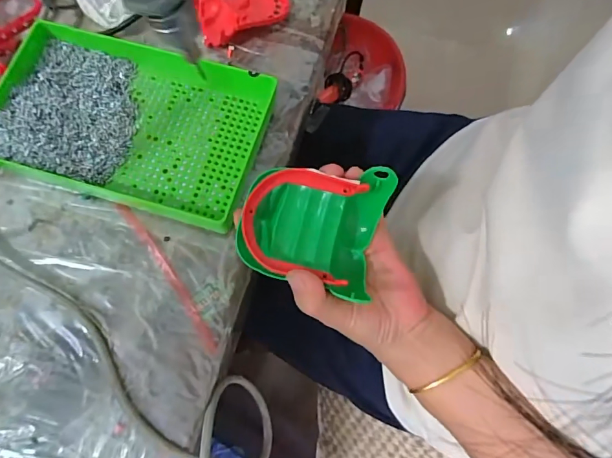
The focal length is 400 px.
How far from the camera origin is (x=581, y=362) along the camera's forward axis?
20.2 cm

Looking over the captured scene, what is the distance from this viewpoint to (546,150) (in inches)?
9.83

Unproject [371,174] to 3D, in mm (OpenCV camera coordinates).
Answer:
(43, -37, 278)

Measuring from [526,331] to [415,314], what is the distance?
0.079 meters

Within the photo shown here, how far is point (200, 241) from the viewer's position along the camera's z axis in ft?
1.161

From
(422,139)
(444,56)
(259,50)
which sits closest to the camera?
(259,50)

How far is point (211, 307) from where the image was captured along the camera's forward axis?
0.340 m

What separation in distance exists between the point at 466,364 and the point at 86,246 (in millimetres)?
321

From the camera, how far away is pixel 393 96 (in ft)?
3.057

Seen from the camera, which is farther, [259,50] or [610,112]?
[259,50]

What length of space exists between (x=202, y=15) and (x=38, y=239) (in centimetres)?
27.0

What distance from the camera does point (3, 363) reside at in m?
0.309

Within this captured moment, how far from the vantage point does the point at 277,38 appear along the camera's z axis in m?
0.422

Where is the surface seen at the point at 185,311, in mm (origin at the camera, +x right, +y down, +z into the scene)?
(-103, 70, 336)

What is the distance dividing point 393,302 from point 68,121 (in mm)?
323

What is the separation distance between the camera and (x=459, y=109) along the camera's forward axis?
4.411ft

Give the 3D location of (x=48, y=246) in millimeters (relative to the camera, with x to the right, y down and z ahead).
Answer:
(-229, 15, 342)

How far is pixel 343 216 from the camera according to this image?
30.0 centimetres

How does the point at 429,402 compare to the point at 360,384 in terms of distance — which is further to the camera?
the point at 360,384

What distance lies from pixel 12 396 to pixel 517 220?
38.9cm

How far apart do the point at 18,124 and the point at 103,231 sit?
12.3cm

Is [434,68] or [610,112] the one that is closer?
[610,112]

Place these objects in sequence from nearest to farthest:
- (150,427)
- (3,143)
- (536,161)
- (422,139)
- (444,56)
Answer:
(536,161) → (150,427) → (3,143) → (422,139) → (444,56)
